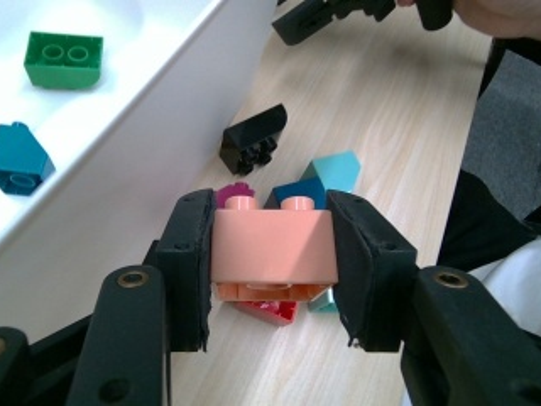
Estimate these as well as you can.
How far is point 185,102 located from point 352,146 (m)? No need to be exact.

about 0.18 m

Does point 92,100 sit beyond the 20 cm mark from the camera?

yep

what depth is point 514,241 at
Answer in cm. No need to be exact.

about 36 cm

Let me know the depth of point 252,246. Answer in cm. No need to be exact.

about 10 cm

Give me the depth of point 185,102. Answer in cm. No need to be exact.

about 13 cm

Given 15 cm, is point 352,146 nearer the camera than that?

nope

